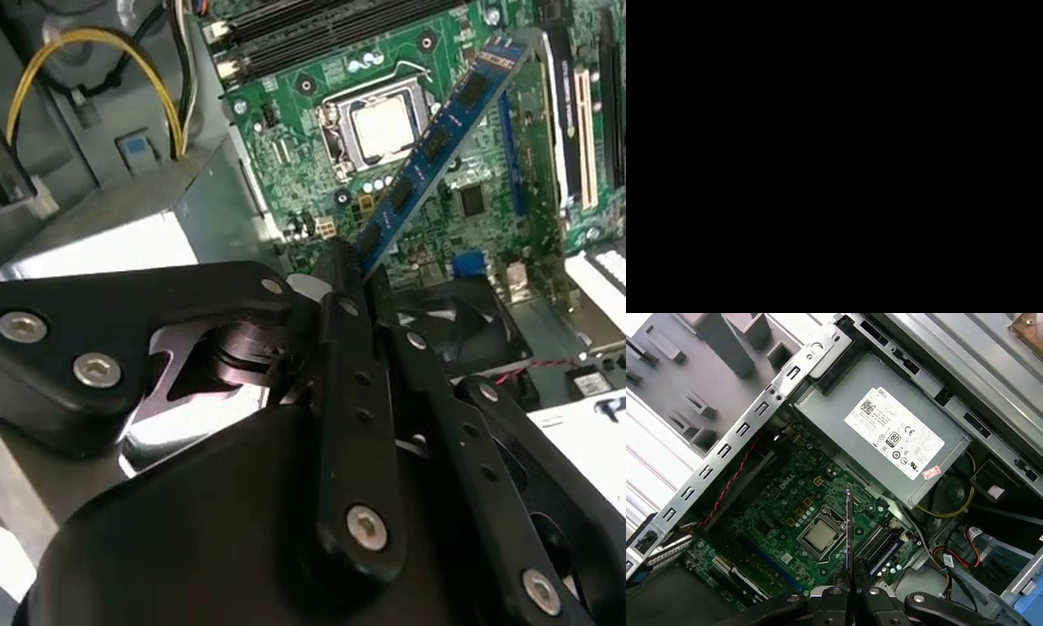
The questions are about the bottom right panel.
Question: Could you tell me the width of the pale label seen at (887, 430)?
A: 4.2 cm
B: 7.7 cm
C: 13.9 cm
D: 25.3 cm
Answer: A

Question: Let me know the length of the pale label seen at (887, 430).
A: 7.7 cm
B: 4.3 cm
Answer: A

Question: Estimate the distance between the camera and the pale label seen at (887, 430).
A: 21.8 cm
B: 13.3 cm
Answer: A

